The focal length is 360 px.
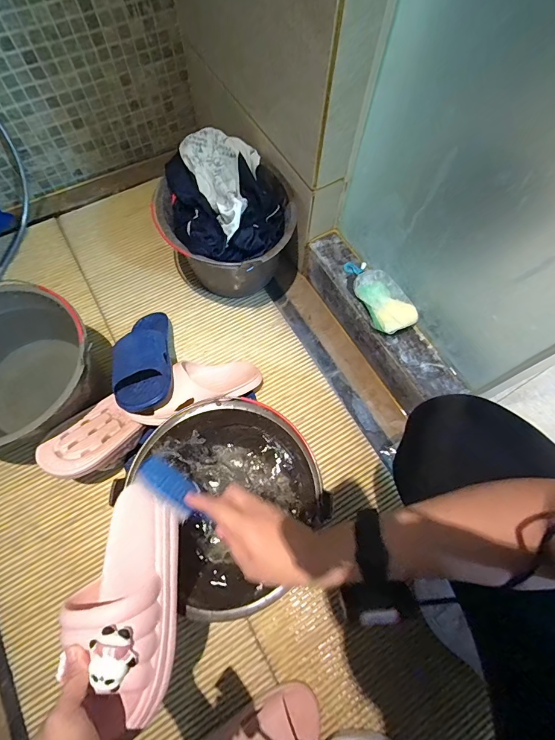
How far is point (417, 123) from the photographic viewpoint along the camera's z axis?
50.3 cm

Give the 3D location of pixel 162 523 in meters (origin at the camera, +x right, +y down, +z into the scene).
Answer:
(-0.138, 0.183, 0.432)

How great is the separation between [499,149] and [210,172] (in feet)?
1.648

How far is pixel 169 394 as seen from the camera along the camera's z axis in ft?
2.068

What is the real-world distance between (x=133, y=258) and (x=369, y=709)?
3.204 feet

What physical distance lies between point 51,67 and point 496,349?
1.018 metres

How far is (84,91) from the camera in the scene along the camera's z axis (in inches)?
31.65

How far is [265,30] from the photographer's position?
1.808 ft

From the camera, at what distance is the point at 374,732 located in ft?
1.769

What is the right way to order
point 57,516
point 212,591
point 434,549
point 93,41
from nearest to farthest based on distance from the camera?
1. point 434,549
2. point 212,591
3. point 57,516
4. point 93,41

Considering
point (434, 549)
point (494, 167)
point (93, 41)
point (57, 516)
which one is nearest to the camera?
point (434, 549)

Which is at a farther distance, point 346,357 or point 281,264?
point 281,264

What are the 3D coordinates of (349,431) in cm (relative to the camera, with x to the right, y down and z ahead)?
(14.5, 12.4, 72.5)

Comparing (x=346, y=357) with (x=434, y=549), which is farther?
(x=346, y=357)

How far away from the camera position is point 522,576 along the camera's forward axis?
0.312 metres

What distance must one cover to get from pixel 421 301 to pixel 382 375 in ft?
0.596

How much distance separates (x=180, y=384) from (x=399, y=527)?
0.431 meters

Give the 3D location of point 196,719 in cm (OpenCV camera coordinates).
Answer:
(-12.3, 52.9, 54.8)

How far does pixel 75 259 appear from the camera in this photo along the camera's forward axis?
854mm

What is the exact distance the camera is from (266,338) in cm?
78.9

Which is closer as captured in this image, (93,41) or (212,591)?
(212,591)

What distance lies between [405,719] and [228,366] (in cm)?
63.7

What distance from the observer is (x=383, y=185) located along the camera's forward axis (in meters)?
0.589
